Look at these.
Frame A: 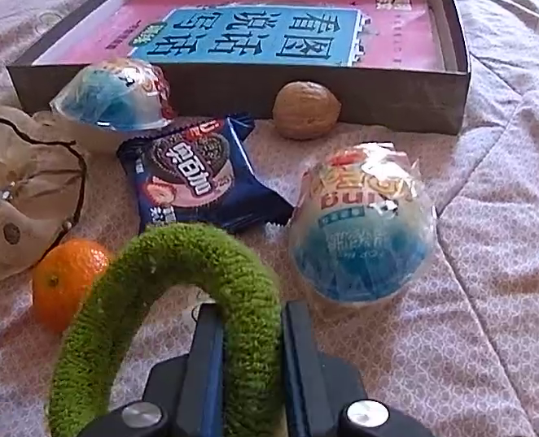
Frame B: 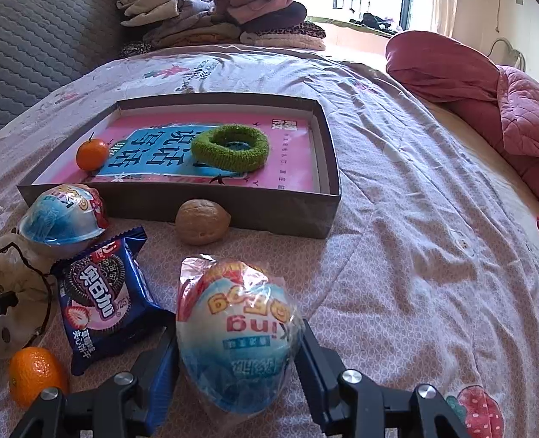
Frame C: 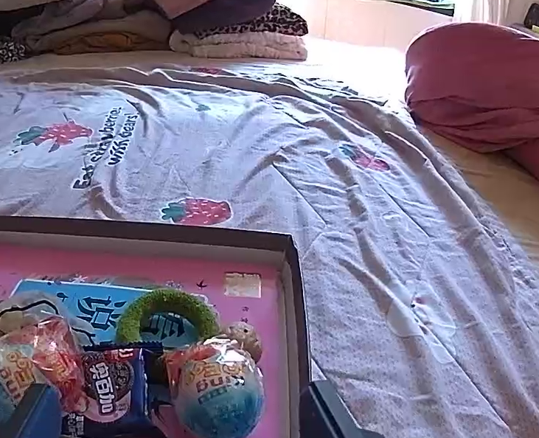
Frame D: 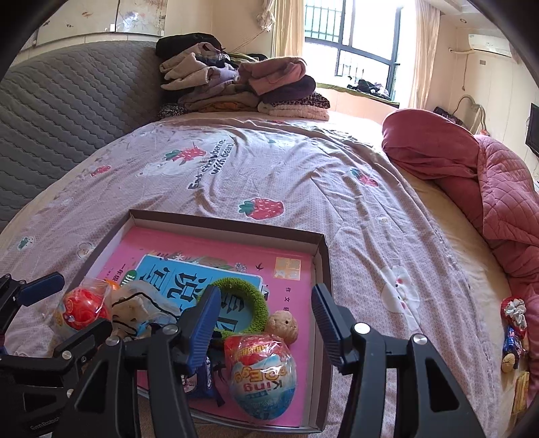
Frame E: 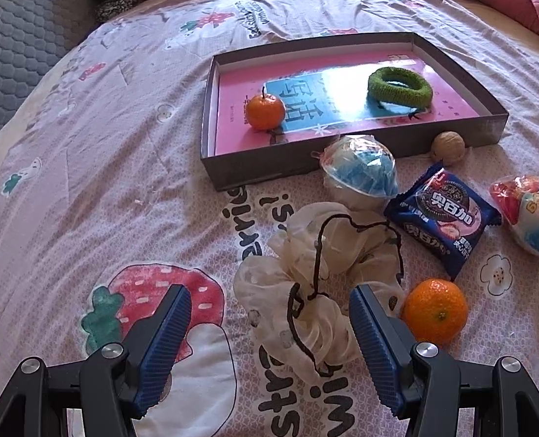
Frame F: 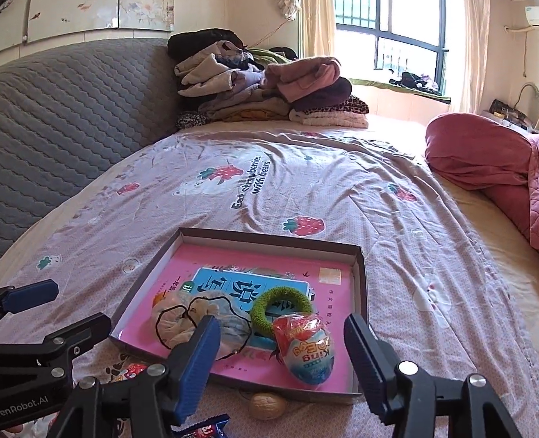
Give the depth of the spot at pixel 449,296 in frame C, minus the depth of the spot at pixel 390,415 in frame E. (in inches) 11in
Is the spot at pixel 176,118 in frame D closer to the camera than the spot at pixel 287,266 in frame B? no
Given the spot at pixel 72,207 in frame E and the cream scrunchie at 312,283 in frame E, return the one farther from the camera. the spot at pixel 72,207 in frame E
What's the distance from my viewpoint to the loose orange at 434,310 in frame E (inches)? about 6in
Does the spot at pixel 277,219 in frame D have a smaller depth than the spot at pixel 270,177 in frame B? no
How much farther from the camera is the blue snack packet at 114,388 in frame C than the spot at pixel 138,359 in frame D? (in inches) 7in
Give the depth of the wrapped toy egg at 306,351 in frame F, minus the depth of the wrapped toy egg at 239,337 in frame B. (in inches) 5in
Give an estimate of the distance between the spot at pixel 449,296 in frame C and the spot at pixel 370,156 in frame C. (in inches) about 11in
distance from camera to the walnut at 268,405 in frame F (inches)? about 7in
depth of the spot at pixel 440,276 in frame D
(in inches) about 9in
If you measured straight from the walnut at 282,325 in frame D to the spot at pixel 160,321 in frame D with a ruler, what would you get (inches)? about 4in
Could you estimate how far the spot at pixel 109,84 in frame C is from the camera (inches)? about 33in
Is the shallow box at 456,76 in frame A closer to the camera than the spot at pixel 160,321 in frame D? no
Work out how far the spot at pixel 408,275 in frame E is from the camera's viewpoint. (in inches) about 7in
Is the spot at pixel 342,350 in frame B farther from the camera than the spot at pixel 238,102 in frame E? no
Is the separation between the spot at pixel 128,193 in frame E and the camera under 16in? yes
